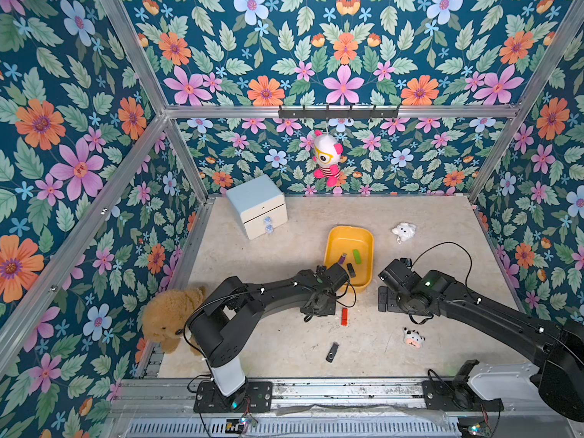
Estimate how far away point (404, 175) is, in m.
1.195
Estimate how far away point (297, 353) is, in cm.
82.8
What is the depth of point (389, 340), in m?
0.848
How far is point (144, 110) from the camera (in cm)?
88.5
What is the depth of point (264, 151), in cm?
109.7
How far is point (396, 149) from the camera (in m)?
1.094
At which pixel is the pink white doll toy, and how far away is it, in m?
(328, 150), 0.983 m
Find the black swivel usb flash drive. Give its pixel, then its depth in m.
(330, 356), 0.811 m
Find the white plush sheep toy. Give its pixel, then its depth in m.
(405, 232), 1.065 m
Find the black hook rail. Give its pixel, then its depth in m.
(304, 113), 0.936 m
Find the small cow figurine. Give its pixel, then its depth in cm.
(412, 337), 82.6 cm
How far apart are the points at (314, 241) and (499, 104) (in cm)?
79.1
